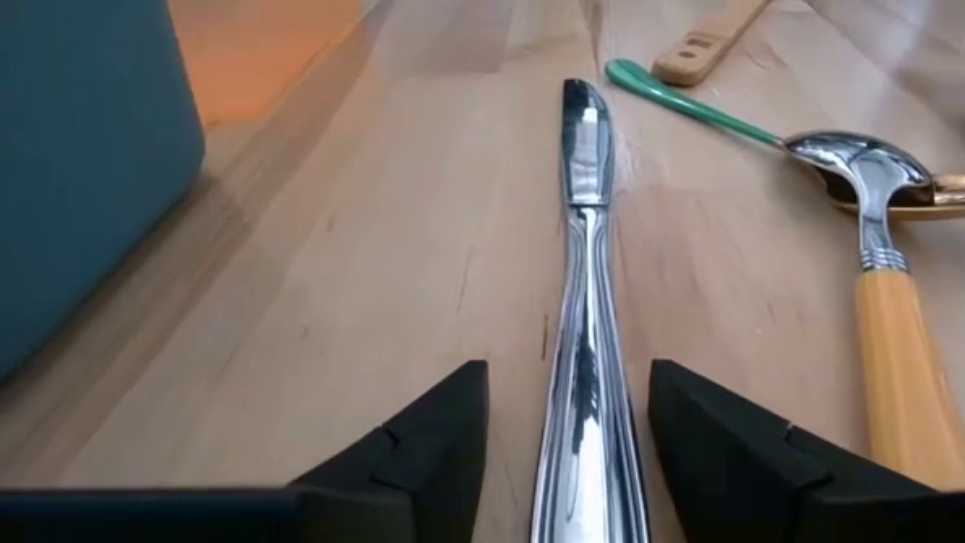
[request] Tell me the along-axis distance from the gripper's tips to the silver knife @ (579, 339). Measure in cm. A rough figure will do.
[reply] 1
